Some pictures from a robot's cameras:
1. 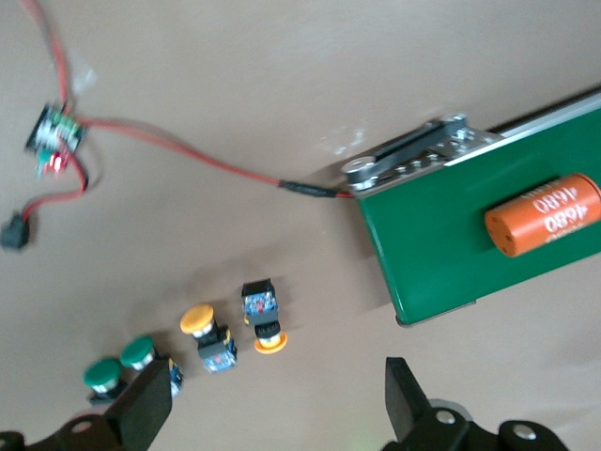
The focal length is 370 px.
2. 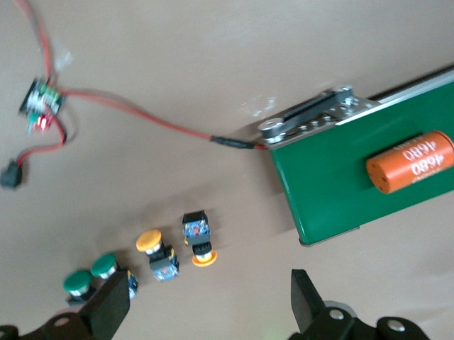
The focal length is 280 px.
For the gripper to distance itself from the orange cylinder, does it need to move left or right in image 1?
left

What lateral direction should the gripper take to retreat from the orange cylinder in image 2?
left

